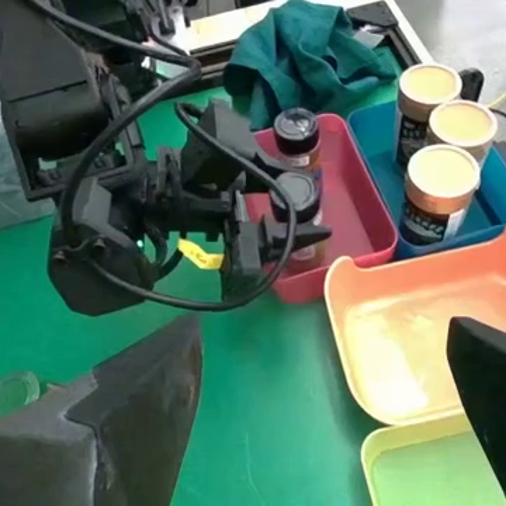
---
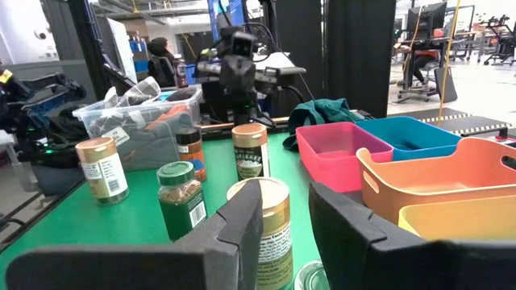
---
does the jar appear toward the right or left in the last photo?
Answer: left
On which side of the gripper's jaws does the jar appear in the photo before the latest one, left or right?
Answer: right
